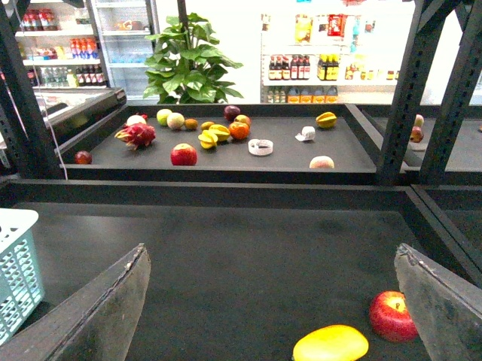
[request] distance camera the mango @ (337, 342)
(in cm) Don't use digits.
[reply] forty-six centimetres
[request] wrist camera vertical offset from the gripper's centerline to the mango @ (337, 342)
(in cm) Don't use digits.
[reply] down by thirty-seven centimetres
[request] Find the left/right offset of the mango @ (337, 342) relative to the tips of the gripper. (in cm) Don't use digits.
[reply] right by fourteen centimetres
